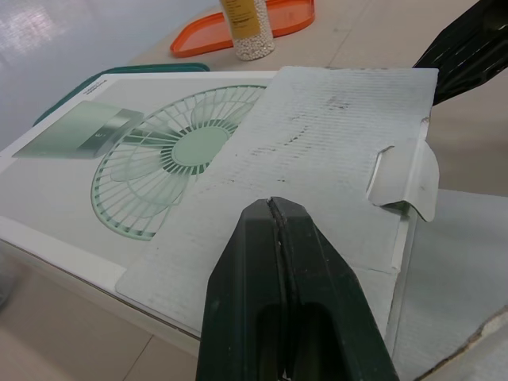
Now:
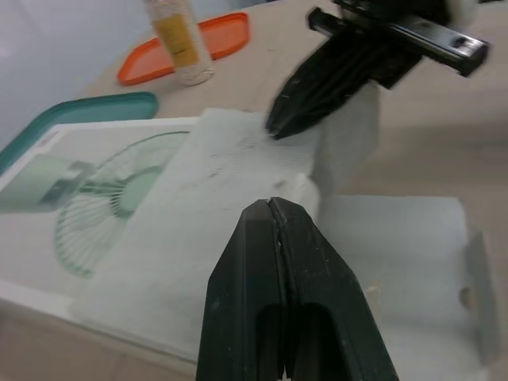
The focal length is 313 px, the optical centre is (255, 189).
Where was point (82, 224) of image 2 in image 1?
[125, 175]
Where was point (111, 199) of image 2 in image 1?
[161, 151]
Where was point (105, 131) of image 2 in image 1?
[159, 82]
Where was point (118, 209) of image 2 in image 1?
[170, 162]
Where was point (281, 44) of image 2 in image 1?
[350, 25]
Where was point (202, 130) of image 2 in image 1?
[276, 85]
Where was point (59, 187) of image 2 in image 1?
[102, 135]
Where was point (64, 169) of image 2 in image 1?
[110, 116]
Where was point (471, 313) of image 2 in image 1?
out of view
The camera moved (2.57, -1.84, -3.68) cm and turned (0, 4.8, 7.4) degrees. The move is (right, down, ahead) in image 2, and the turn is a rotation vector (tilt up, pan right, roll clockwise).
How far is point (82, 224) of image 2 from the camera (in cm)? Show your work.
Same point in image 1: (125, 175)
Lens distortion: small
With the camera's turn undone = (125, 175) rotated by (0, -4.8, -7.4) degrees = (92, 194)
Shift in y = 194 - 224 = -30 px
Pixels from centre = 194 - 189 = 5 px
Depth = (focal length × move down - pixels from centre × move ahead) / shift = (313 × (-1.84) - 5 × (-3.68)) / (-30) = (-575.92 - (-18.4)) / (-30) = -557.52 / (-30) = 18.6 cm
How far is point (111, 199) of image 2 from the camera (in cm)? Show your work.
Same point in image 1: (161, 151)
Lens distortion: small
With the camera's turn undone = (161, 151) rotated by (0, -4.8, -7.4) degrees = (127, 164)
Shift in y = 164 - 199 = -35 px
Pixels from centre = 164 - 189 = -25 px
Depth = (focal length × move down - pixels from centre × move ahead) / shift = (313 × (-1.84) - (-25) × (-3.68)) / (-35) = (-575.92 - 92) / (-35) = -667.92 / (-35) = 19.1 cm
